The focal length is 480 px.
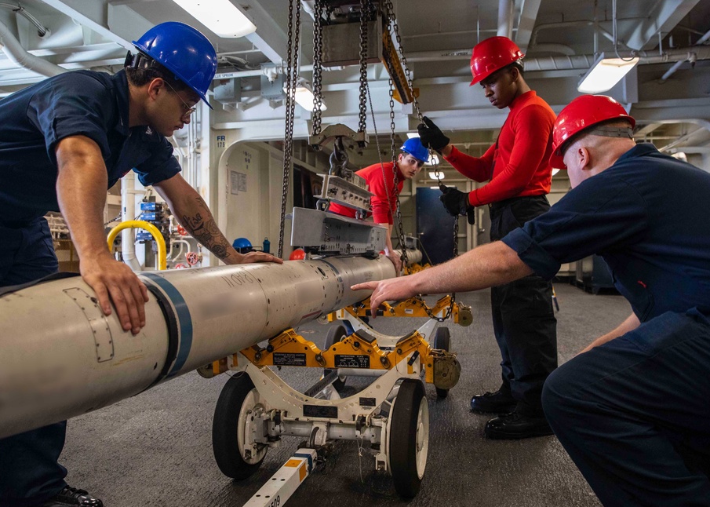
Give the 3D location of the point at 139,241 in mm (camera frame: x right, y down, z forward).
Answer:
(-2727, -155, 5984)

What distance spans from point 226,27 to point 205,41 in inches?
94.4

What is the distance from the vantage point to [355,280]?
89.4 inches

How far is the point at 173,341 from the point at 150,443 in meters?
1.37

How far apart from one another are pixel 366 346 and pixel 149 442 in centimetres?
120

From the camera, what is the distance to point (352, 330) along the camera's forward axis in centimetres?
321

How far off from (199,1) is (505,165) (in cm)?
237

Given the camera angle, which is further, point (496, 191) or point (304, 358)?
point (496, 191)

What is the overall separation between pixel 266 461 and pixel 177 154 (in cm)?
553

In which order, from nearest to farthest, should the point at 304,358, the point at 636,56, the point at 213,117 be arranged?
the point at 304,358, the point at 636,56, the point at 213,117

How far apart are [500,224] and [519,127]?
0.48 meters

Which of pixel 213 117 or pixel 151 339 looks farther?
pixel 213 117

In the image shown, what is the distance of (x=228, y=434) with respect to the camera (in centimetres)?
167

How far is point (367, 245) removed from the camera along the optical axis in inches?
110

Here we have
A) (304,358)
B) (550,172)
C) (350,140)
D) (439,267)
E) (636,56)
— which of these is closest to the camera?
(439,267)

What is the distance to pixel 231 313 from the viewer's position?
1275 millimetres

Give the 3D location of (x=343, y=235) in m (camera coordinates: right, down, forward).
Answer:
(-0.06, -0.09, 2.38)

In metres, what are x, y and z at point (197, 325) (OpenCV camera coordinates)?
(-0.38, 0.17, 1.14)

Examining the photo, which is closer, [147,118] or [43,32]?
[147,118]

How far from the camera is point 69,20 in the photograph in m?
4.84

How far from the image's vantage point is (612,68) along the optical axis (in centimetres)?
450

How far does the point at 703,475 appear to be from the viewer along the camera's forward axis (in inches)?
41.8

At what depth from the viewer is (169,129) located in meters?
1.56
